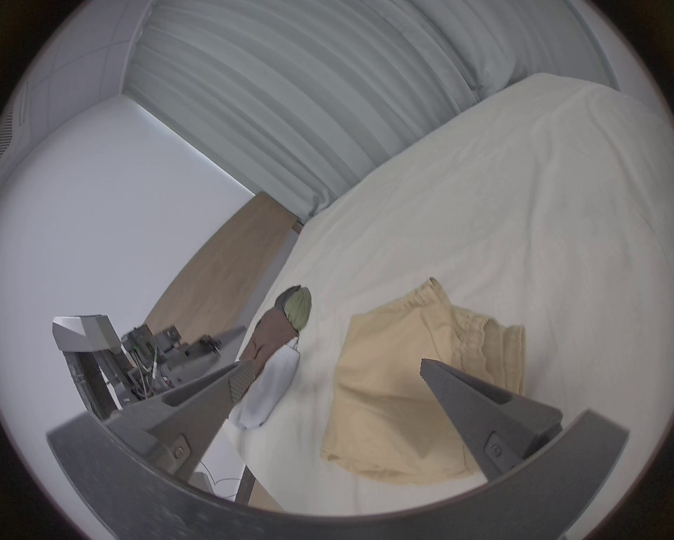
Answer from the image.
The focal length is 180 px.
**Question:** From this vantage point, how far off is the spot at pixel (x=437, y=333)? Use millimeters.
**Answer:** approximately 204 mm

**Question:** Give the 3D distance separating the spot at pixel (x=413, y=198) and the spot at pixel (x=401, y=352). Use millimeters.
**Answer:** approximately 444 mm

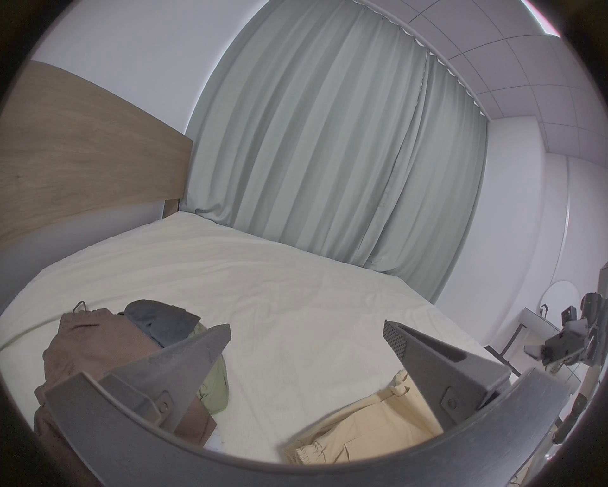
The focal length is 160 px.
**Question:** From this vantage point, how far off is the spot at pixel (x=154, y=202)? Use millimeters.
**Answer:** approximately 691 mm

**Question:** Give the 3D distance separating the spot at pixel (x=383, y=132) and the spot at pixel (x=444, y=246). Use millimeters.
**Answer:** approximately 1346 mm

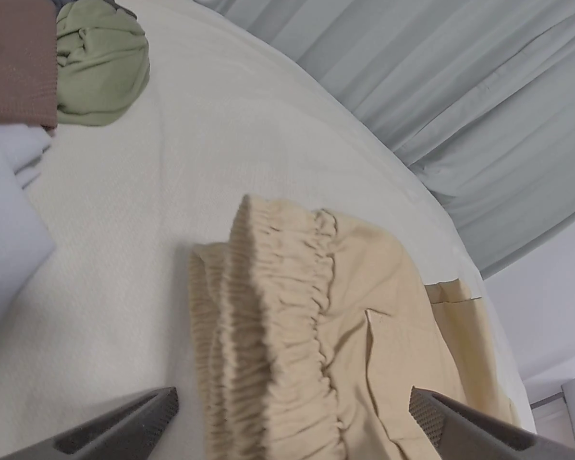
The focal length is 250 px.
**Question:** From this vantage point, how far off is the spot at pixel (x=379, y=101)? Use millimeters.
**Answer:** approximately 1060 mm

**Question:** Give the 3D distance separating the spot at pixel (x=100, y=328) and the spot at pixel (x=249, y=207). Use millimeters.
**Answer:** approximately 71 mm

